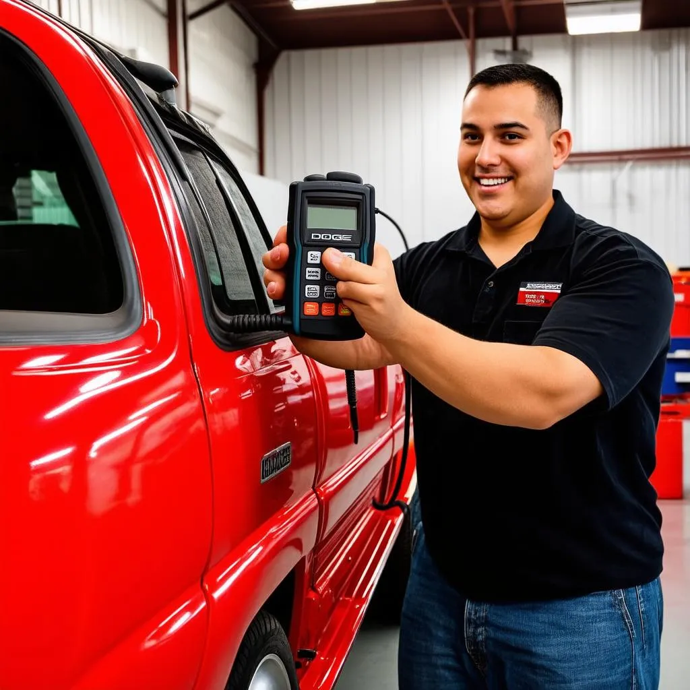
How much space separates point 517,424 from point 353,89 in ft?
46.5

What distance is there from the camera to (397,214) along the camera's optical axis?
14.6 metres

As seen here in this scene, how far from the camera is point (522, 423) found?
1.36 metres

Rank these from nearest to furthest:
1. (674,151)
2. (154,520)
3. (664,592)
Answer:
(154,520), (664,592), (674,151)

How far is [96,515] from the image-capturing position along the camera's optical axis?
103 centimetres

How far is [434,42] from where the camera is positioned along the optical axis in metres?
14.4

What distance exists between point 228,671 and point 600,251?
1090 millimetres

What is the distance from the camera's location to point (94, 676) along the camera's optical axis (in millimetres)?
1030

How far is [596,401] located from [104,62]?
1.13 m

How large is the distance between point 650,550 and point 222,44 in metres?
12.5

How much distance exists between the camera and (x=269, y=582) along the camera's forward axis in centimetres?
162

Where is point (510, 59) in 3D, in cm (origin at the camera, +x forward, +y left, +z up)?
(1403, -296, 510)

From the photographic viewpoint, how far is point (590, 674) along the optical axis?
163 centimetres

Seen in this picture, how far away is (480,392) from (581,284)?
1.30ft

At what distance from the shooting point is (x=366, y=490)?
294cm

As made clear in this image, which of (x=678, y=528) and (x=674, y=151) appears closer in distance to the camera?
(x=678, y=528)

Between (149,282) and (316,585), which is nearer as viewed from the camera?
(149,282)

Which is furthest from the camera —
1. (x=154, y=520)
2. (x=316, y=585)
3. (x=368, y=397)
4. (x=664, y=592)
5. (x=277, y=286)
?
(x=664, y=592)

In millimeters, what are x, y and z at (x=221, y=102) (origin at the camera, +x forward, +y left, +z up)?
(12750, 2009, 3936)

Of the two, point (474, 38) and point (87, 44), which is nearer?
point (87, 44)

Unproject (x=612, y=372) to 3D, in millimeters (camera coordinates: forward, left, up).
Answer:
(1398, -477, -50)

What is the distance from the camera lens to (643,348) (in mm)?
1458

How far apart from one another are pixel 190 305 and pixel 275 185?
404 inches
